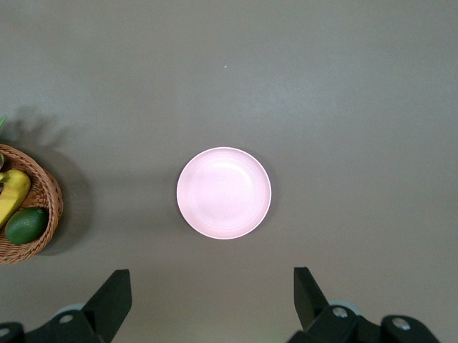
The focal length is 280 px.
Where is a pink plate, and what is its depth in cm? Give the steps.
Pixel: (223, 189)
Opposite edges: (177, 193), (270, 193)
Apparent size = 270 - 177 = 93 px
True size: about 19.6 cm
Distance from the camera = focal length * true size / apparent size = 280 * 19.6 / 93 = 59.0 cm
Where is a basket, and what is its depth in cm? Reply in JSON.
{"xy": [45, 193], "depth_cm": 58.2}
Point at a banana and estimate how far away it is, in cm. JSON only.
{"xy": [16, 181], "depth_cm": 52.2}
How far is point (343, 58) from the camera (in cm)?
55.8
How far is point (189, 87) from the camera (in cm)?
56.8
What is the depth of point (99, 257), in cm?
62.1
